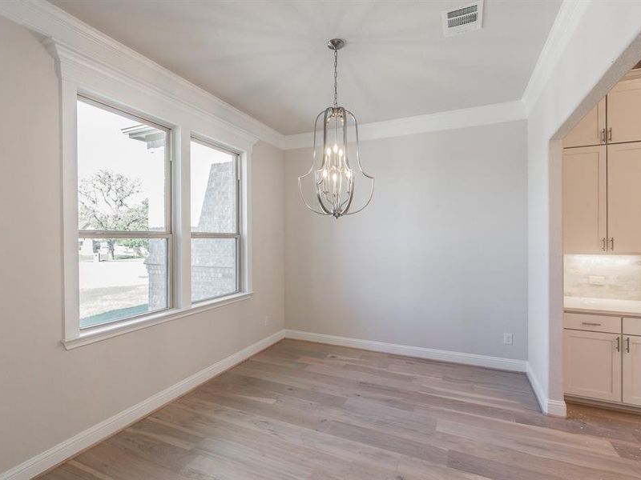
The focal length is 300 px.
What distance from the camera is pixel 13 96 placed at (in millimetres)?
1777

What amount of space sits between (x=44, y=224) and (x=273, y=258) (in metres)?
2.55

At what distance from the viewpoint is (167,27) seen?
2.05m

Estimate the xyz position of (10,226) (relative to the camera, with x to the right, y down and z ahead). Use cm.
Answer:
(-176, -8, 177)

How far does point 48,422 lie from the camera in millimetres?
1911

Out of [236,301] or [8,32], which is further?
[236,301]

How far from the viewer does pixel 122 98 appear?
7.56ft

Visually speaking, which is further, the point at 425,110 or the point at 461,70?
the point at 425,110

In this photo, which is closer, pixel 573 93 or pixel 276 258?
pixel 573 93

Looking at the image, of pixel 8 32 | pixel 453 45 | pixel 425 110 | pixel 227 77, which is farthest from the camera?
pixel 425 110

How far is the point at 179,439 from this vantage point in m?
2.19

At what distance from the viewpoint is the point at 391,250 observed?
3746 millimetres

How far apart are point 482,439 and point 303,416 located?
4.35 feet

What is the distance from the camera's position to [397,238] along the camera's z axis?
12.2 feet

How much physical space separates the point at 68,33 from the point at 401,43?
221cm

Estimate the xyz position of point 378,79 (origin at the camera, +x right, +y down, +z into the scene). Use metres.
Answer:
(0.53, -1.45, 2.73)

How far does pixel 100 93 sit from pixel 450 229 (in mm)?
3421

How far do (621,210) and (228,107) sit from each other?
379 centimetres

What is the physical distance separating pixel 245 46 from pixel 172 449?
2889 mm

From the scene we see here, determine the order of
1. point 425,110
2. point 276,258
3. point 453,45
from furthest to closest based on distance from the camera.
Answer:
point 276,258, point 425,110, point 453,45

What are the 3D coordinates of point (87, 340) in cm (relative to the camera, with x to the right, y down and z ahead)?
(-158, 68, 210)

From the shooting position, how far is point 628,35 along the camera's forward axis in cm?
119

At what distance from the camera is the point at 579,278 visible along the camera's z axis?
2.91m
